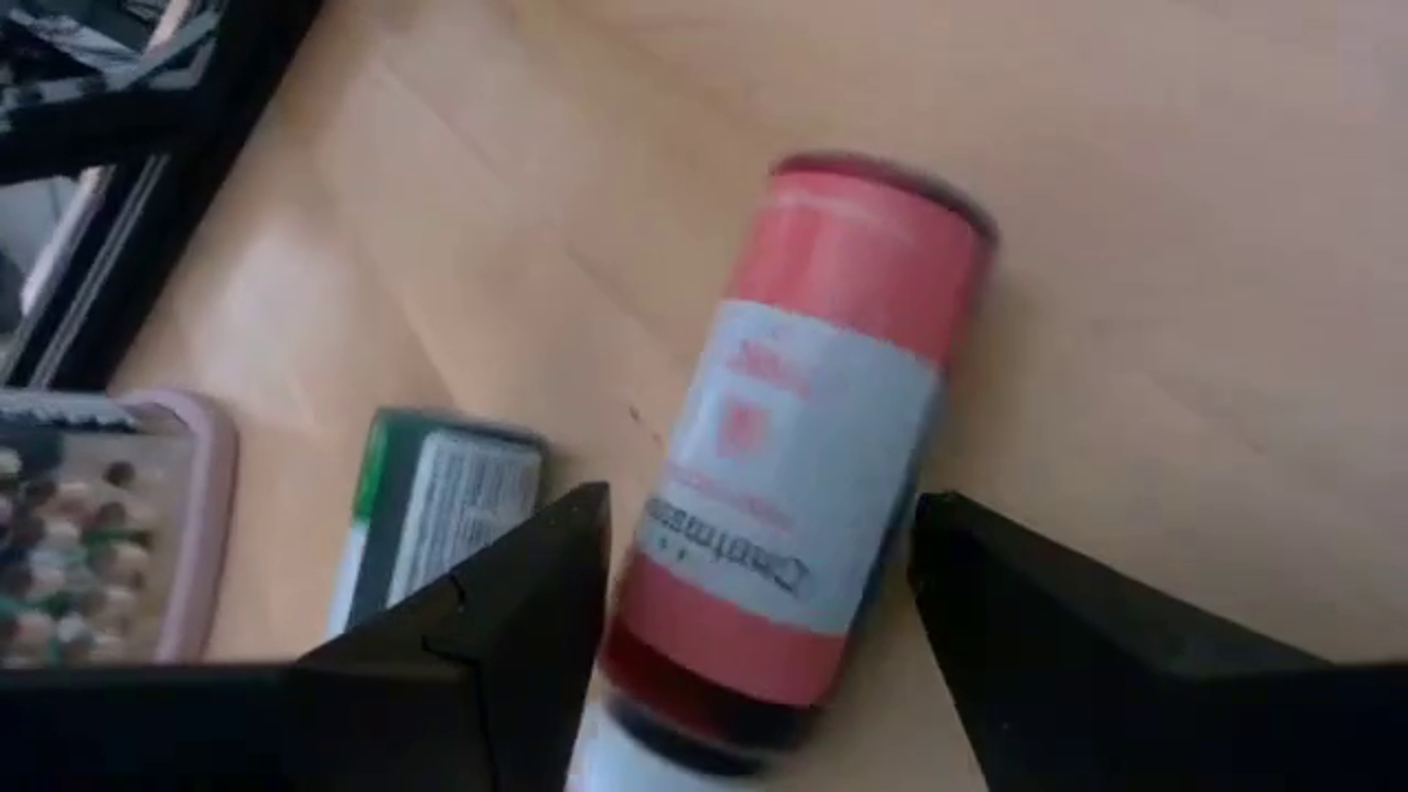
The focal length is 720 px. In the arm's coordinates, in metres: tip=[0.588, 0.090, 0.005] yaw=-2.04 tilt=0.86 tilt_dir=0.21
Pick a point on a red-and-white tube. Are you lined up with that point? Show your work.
Red-and-white tube: at (784, 529)
Where the gripper would land if lowered vertically: (769, 513)
Error right in the image ≈ 0.010 m
Error up in the image ≈ -0.005 m
Image right, in the arm's axes = (cos(yaw), sin(yaw)) = (cos(-2.04), sin(-2.04)) = (-0.452, -0.892)
Image up, in the arm's axes = (-sin(yaw), cos(yaw)) = (0.892, -0.452)
Move = error right × image right + error up × image up = 0.010 × (-0.452, -0.892) + (-0.005) × (0.892, -0.452) = (-0.009, -0.007) m
Target = tip + move = (0.588, 0.090) + (-0.009, -0.007) = (0.579, 0.083) m
Distance to move = √((-0.009)² + (-0.007)²) = 0.011 m
Lined up (within 0.02 m)? 0.011 < 0.02, so yes
